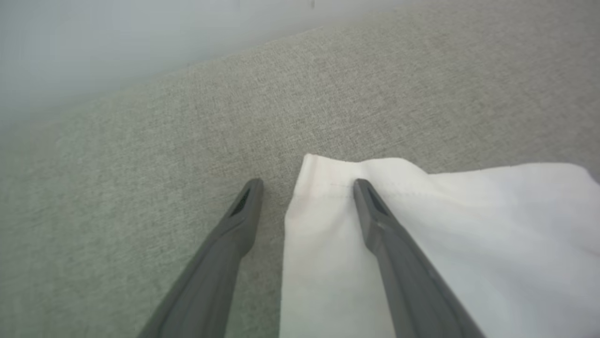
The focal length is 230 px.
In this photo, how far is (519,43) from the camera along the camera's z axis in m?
0.146

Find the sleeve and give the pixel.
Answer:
(445, 225)

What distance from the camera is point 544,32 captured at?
0.153 metres
